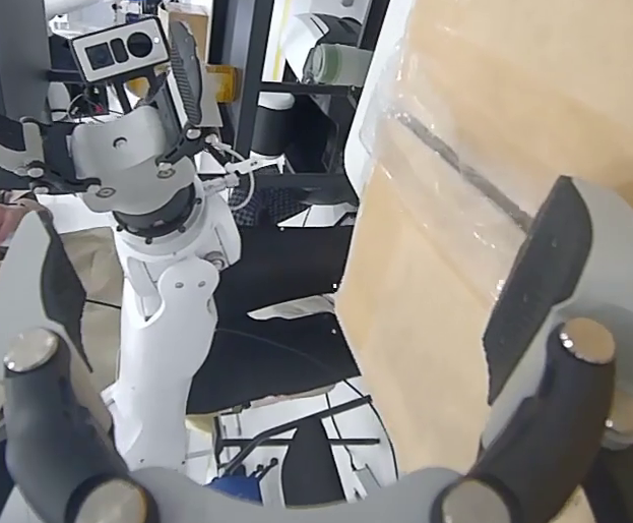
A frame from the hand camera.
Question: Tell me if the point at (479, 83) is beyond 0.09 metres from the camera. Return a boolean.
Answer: True

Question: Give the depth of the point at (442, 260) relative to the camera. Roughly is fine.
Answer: Around 17 centimetres

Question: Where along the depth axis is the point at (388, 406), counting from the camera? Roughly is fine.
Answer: Around 21 centimetres

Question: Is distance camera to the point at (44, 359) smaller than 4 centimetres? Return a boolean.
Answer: False

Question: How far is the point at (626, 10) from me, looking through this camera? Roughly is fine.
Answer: Around 9 centimetres

